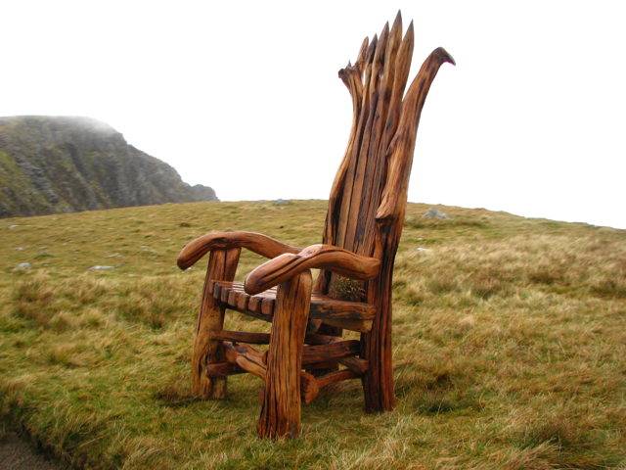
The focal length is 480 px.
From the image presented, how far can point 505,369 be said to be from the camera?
369cm

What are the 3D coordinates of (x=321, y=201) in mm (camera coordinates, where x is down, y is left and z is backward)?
(-1905, -469, -26984)

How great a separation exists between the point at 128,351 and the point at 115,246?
1069 cm

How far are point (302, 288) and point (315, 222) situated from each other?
1588 cm

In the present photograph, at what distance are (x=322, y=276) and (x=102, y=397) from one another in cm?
173

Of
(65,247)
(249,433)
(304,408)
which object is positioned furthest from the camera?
(65,247)

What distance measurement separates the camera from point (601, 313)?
5348 millimetres

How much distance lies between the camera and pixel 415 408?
3184 mm

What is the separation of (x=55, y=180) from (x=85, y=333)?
269 feet

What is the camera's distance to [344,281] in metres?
3.38

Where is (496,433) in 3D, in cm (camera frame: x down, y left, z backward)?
(104, -97, -252)

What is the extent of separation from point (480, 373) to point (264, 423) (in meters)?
1.89

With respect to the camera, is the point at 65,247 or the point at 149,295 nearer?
the point at 149,295

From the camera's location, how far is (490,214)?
2044 centimetres

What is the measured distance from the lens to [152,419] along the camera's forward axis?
9.39 feet

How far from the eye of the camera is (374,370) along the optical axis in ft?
10.2

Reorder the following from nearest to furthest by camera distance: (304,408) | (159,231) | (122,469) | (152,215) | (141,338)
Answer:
(122,469)
(304,408)
(141,338)
(159,231)
(152,215)

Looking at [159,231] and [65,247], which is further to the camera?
[159,231]

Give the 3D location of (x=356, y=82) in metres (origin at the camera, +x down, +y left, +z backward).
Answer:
(-1.22, -0.35, -3.82)

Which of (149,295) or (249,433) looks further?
(149,295)

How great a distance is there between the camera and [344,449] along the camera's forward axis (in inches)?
92.4

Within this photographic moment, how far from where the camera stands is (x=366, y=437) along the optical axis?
8.78ft

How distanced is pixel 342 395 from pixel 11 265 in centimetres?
1042
